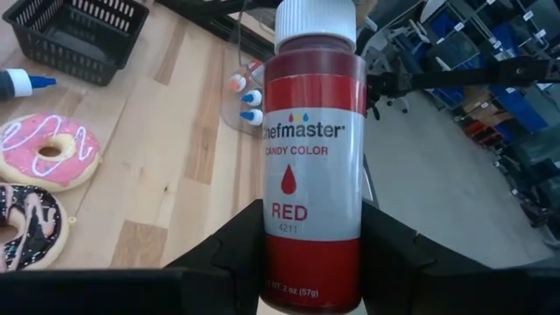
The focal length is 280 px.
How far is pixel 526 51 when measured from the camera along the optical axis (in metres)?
4.269

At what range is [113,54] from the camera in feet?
1.351

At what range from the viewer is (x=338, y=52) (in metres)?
0.081

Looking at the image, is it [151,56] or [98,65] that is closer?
[98,65]

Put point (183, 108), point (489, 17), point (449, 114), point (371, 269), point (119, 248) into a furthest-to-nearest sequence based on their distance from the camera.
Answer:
point (449, 114)
point (489, 17)
point (183, 108)
point (119, 248)
point (371, 269)

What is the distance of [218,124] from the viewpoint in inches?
18.22

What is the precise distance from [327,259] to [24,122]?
0.324 m

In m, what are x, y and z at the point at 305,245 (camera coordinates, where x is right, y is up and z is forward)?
(0.007, -0.024, 0.080)

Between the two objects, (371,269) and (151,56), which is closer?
(371,269)

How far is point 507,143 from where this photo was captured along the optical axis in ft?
16.262

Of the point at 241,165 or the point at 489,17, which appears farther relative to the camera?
the point at 489,17

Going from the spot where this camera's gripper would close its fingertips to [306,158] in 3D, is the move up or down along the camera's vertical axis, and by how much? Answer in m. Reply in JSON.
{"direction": "up", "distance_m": 0.019}

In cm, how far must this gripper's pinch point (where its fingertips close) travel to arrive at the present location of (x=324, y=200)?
3.1

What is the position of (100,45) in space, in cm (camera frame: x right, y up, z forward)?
(-26.4, 16.6, 40.7)

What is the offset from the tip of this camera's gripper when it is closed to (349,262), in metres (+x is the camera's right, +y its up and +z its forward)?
(0.010, -0.011, -0.028)

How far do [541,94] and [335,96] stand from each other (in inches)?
238.56

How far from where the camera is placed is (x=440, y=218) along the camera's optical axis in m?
2.823

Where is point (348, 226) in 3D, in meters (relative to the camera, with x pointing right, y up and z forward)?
(0.019, -0.019, 0.082)

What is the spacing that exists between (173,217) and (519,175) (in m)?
6.002

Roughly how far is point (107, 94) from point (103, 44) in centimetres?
9.8

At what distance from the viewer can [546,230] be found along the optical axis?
432.6 centimetres

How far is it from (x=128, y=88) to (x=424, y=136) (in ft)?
13.806

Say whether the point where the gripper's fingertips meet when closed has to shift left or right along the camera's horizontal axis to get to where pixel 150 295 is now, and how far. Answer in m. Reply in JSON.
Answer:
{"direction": "left", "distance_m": 0.027}

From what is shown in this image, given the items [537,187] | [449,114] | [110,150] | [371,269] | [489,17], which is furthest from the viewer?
[449,114]

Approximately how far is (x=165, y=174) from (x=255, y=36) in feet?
1.405

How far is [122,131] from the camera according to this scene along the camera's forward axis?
1.164ft

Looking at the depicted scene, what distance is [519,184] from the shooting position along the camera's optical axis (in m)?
4.662
